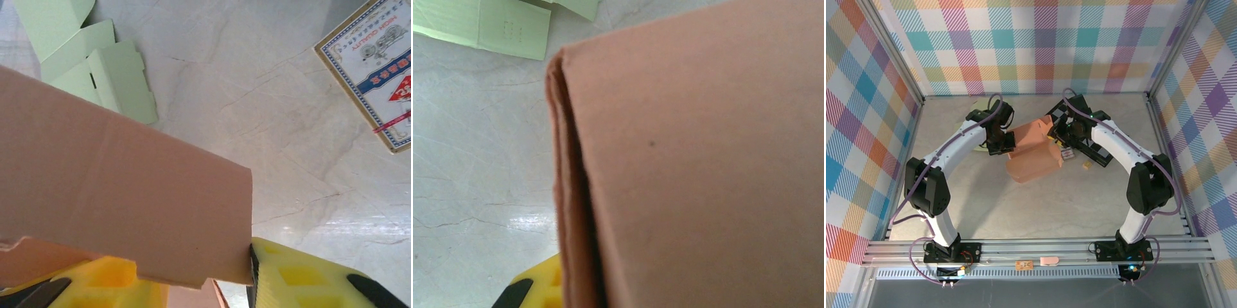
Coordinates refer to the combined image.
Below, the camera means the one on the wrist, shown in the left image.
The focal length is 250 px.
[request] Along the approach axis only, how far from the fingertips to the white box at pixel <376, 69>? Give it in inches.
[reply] About 3.6 in along the axis.
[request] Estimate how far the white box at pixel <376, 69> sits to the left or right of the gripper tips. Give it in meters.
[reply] Should be 0.104 m right.
